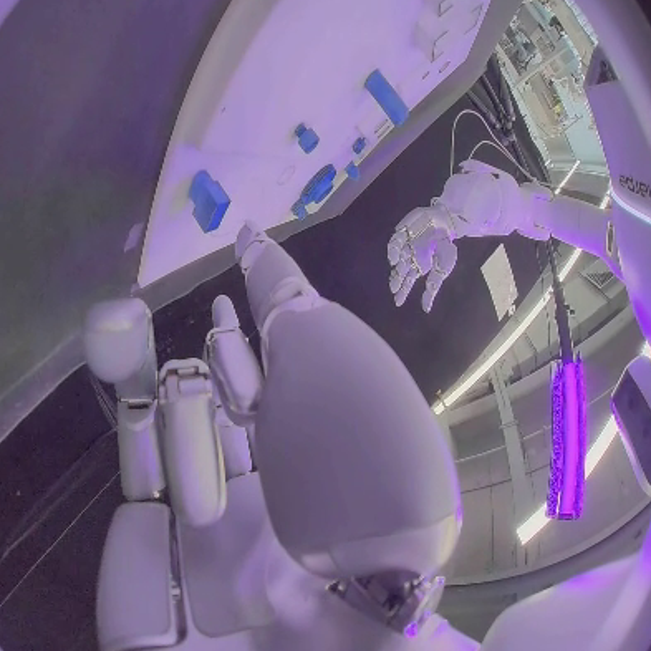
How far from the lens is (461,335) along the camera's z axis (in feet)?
3.807

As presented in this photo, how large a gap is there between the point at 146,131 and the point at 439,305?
1286 mm

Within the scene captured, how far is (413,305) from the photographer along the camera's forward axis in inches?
45.18

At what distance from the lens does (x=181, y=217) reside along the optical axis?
0.420 ft

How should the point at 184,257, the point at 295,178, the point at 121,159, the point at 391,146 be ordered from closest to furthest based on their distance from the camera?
the point at 121,159 → the point at 184,257 → the point at 295,178 → the point at 391,146

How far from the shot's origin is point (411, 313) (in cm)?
115.2

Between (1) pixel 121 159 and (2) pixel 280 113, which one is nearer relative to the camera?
(1) pixel 121 159

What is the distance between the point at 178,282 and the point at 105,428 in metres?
0.555

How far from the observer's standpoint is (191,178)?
0.106m

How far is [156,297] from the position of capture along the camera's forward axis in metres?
0.185

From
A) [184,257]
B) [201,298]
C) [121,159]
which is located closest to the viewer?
[121,159]

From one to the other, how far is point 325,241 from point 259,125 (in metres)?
1.040

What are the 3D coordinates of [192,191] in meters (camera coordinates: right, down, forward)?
(-0.079, -0.068, 0.112)

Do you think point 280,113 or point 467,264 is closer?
point 280,113

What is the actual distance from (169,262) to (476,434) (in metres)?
3.354

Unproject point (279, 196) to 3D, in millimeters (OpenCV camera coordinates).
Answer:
(-52, -123, 244)

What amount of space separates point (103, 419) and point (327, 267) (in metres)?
1.062

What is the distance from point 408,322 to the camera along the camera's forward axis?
1158mm

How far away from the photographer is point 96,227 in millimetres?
70

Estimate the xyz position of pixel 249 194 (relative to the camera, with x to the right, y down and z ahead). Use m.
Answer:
(-0.067, -0.098, 0.185)

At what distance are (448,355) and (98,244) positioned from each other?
1.382 m

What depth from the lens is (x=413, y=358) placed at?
1.179 metres
